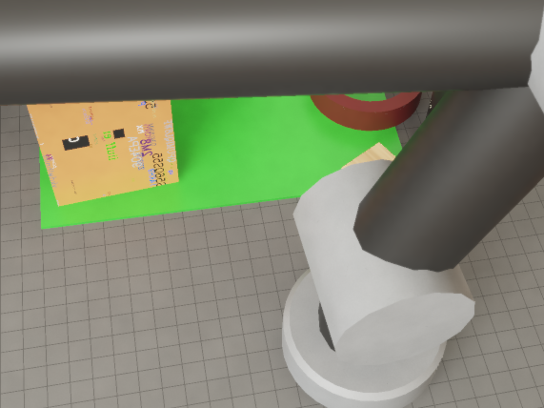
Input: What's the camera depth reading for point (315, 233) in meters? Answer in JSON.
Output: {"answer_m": 0.502}
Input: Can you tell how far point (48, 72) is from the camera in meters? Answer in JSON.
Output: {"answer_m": 0.391}
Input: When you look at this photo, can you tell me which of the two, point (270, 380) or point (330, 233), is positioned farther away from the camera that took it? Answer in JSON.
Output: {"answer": "point (270, 380)"}
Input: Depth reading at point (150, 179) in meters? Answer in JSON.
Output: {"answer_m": 0.664}
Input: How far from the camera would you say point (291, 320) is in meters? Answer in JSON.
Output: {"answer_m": 0.575}
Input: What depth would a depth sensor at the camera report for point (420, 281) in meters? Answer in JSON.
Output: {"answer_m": 0.460}
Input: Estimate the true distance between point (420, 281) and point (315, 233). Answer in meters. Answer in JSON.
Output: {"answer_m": 0.073}
